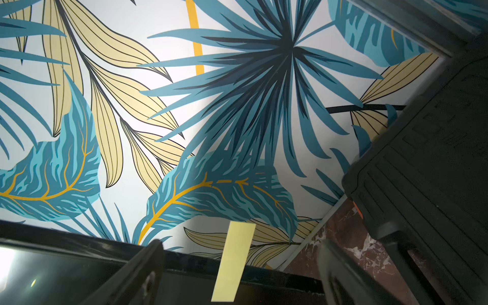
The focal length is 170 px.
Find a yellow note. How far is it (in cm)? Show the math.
Pixel: (221, 292)
Opposite edges: (221, 259), (244, 265)
Size in the image = √((244 - 221)² + (265 - 259)²) = 24 px
Physical size ≈ 1.9 cm
Distance = focal length · physical size / size in the image = 170 · 1.9 / 24 = 13.5 cm
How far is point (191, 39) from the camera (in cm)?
30.5
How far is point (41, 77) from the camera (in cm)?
34.4
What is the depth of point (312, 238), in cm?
47.4
